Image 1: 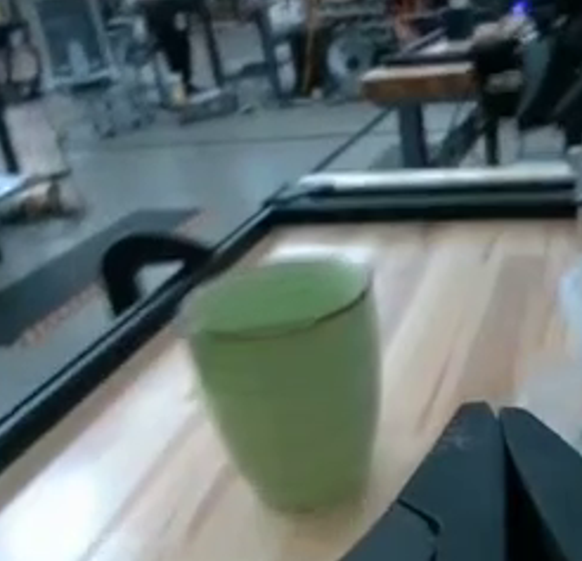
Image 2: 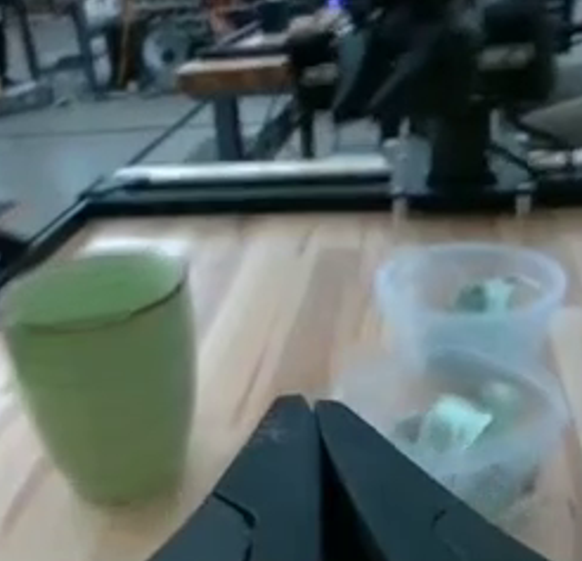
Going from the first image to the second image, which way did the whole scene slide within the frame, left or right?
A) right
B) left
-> B)
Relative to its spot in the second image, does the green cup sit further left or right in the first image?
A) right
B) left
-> A)
